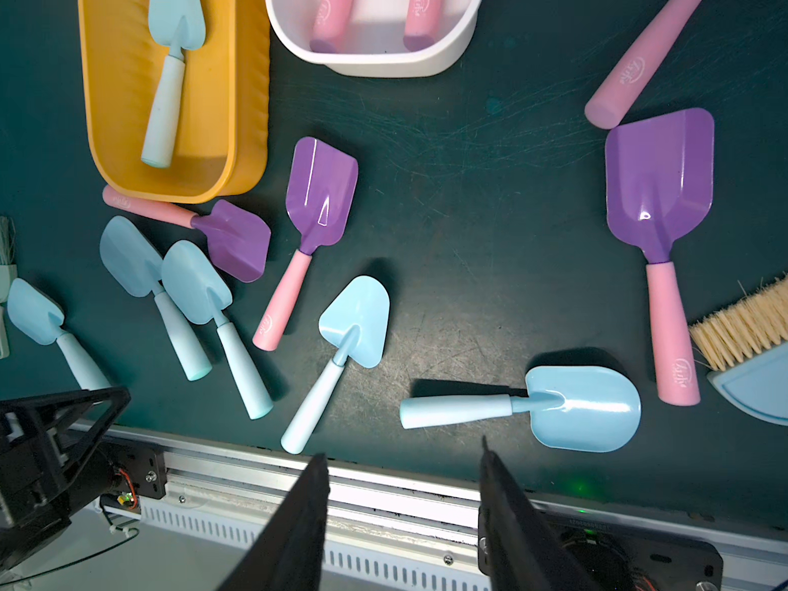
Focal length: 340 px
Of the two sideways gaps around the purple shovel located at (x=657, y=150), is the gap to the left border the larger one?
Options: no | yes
yes
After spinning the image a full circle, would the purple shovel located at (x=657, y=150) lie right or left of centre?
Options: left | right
right
